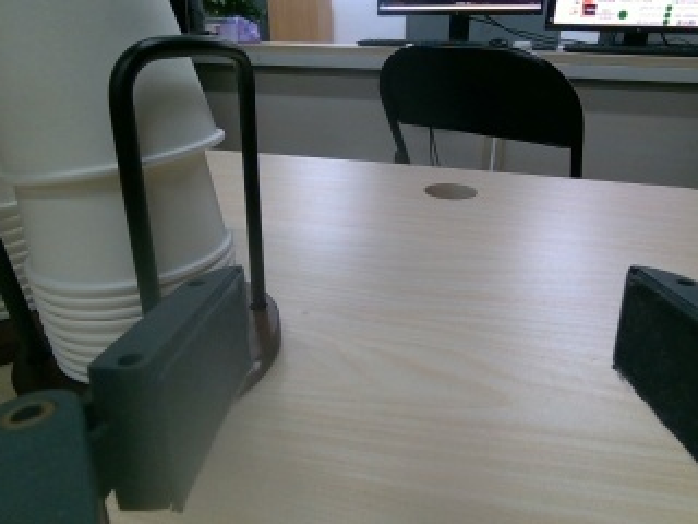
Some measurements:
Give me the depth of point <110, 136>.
15.4 cm

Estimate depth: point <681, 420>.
7.2 cm

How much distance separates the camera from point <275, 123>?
166.4 cm

